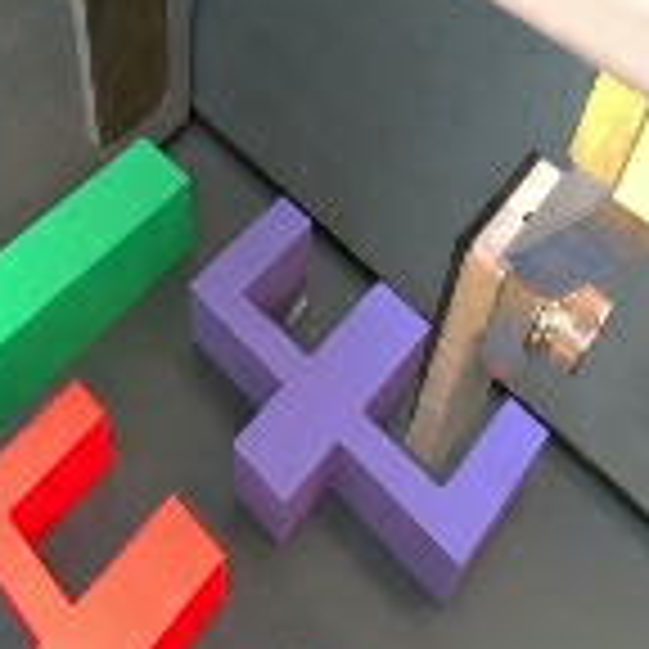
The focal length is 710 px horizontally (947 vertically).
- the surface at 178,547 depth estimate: 0.269 metres
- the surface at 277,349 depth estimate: 0.324 metres
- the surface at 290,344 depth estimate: 0.326 metres
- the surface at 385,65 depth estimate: 0.359 metres
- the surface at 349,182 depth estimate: 0.387 metres
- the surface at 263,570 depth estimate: 0.302 metres
